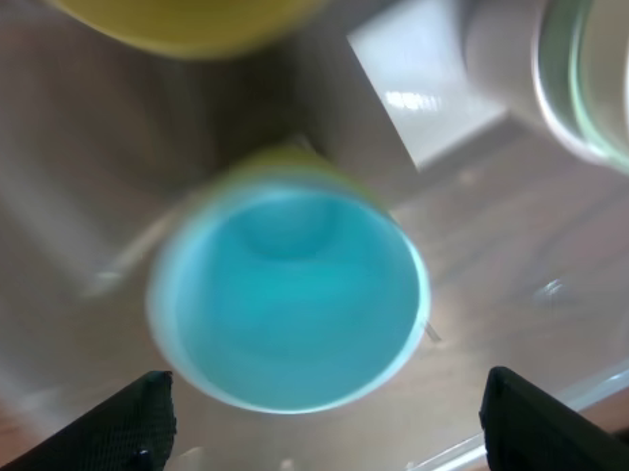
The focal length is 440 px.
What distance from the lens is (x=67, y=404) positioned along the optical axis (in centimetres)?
27.2

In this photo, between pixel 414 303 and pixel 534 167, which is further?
pixel 534 167

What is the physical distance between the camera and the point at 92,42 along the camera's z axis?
0.652 feet

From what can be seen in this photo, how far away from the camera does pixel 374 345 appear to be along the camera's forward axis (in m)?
0.142

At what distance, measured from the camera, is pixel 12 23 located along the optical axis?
7.61 inches

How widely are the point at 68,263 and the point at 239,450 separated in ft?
0.544

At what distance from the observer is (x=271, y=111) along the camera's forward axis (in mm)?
216

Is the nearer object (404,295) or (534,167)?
(404,295)

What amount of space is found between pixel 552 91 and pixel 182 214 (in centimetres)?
17.7

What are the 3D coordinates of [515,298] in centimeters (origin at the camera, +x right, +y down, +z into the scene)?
(12.5, 3.9, 27.0)

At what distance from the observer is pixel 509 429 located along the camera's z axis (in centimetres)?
6.9

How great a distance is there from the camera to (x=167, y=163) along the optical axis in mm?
221

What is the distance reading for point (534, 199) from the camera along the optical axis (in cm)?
24.6

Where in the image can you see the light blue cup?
[286,307]

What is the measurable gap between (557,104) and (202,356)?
0.129 metres

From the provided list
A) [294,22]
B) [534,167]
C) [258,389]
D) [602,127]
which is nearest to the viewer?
[602,127]

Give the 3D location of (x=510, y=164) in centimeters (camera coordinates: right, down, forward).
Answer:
(10.6, -3.9, 23.7)

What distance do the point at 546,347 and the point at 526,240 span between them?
0.083 m
